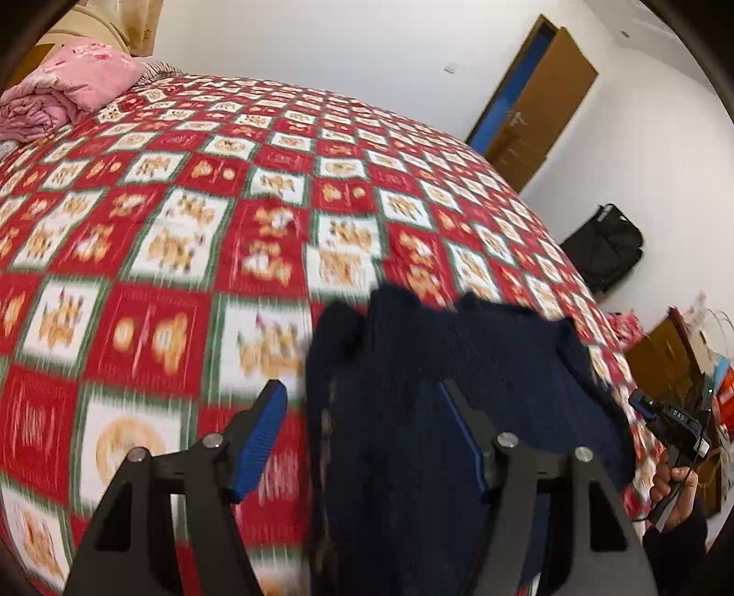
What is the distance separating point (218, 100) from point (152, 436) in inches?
31.00

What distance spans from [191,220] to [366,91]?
1.929 metres

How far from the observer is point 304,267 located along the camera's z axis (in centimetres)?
26.3

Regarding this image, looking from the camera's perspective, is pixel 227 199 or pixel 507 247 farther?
pixel 507 247

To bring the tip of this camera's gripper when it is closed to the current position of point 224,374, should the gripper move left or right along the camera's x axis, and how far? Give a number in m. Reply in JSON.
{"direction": "left", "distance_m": 0.092}

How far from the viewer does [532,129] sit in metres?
1.600

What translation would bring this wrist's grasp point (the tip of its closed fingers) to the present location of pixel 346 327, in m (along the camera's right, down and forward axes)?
(-0.009, -0.024, 0.076)

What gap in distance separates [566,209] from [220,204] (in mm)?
2672

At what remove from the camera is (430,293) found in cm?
29.9

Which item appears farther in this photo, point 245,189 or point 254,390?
point 245,189

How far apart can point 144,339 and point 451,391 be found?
0.199 m

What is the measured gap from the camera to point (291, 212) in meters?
0.310

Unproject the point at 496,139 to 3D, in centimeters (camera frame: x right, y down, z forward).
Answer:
(109.5, -137.6, 172.3)

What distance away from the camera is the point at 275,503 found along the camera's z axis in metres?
0.136

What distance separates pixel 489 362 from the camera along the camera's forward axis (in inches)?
9.23

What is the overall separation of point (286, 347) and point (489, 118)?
2.513 metres

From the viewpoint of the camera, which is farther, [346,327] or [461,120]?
[461,120]

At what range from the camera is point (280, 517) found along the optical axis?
0.430 ft

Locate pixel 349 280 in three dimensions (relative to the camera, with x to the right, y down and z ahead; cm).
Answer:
(-0.9, -3.1, 27.2)

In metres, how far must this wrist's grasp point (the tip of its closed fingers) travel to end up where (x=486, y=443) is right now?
0.070

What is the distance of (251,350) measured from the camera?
0.194 m

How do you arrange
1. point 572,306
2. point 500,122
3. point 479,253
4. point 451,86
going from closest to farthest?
point 479,253
point 572,306
point 451,86
point 500,122

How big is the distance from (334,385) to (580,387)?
0.328m

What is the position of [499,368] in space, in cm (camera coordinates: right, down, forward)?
(13.0, 5.2, 23.4)

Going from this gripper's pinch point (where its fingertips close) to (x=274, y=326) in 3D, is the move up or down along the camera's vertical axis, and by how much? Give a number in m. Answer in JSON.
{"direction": "up", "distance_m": 0.024}

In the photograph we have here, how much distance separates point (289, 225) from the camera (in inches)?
11.55

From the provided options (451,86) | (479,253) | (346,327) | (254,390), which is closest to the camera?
(254,390)
